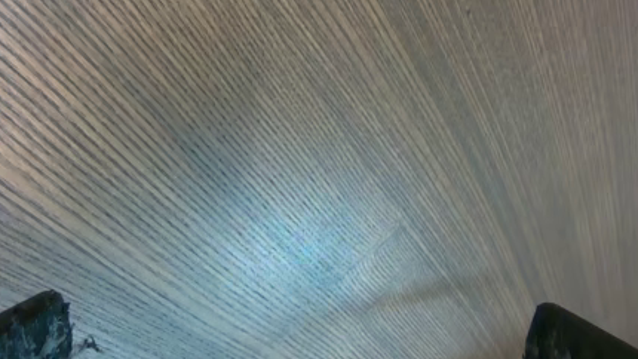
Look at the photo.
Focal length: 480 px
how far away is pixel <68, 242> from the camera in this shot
159 mm.
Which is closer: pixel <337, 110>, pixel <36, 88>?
Pixel <36, 88>.
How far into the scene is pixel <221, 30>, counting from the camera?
153 mm.
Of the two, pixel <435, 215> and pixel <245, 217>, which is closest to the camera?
Pixel <245, 217>.
